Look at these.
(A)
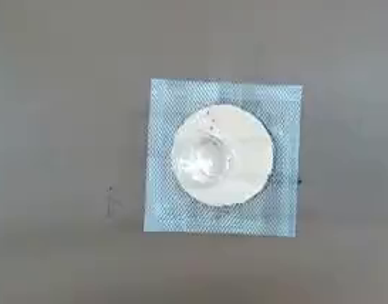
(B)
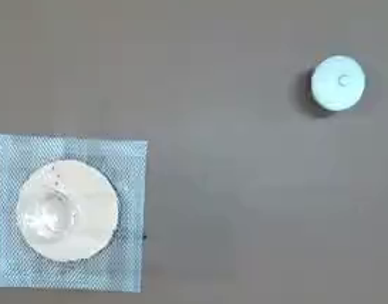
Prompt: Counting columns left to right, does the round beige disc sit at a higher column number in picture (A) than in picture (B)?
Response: yes

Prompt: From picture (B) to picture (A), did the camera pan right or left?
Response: left

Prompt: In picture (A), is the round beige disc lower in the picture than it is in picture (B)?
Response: no

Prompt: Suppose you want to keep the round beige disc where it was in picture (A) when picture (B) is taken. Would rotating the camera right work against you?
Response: yes

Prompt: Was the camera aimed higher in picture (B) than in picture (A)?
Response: yes

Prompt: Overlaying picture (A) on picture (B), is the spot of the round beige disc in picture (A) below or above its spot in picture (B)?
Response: above

